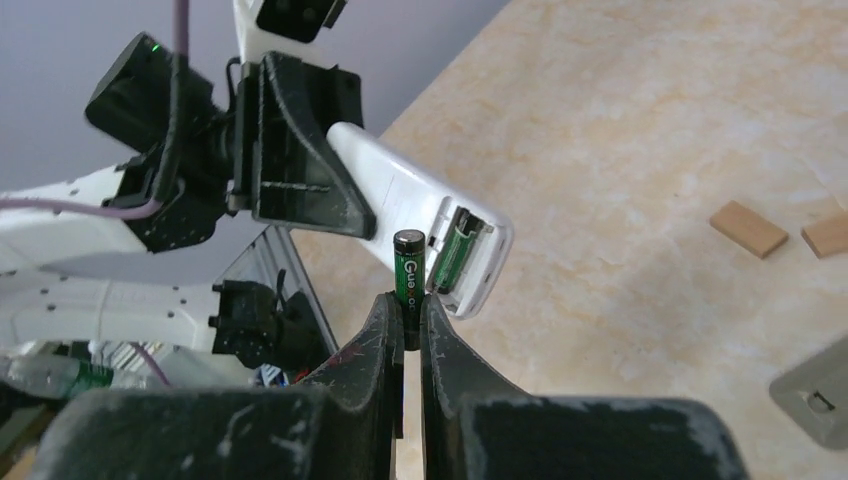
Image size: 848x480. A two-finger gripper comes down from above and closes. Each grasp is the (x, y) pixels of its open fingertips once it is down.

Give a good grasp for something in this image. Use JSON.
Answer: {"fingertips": [[724, 250], [770, 212]]}

